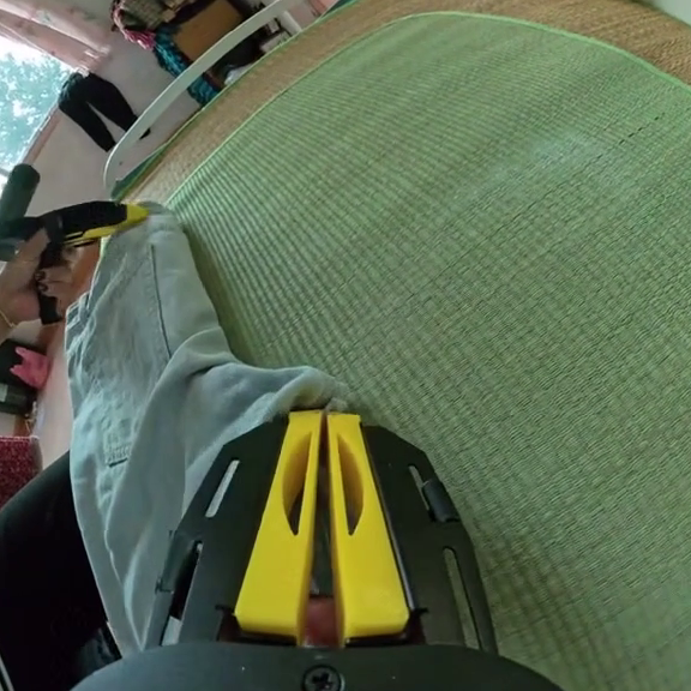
Question: How far is the point at <540, 402> from me, looking through this camera? Answer in cm.
Answer: 19.2 cm

Question: 100 cm: is the point at <40, 395> farther than that from the camera? Yes or no?
Answer: Yes

Question: I'd like to know which is nearer the camera: the point at <631, 485> or the point at <469, 172>.
Answer: The point at <631, 485>

Question: Which of the point at <134, 470> and the point at <524, 443> is at the front, depth-wise?
Answer: The point at <524, 443>

Question: For this image, determine the depth of the point at <503, 364>. Answer in cm.
Answer: 21.2 cm

Question: Please estimate how far the point at <134, 470> lies from the point at <631, 485>. Answer in cm.
Answer: 42.8 cm

